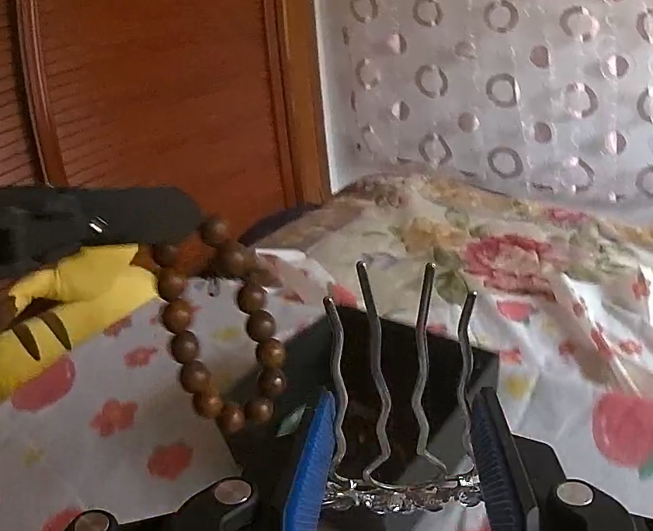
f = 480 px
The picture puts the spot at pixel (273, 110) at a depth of 1.30 meters.
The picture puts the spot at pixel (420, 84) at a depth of 2.00 meters.
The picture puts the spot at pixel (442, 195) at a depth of 1.33 meters.
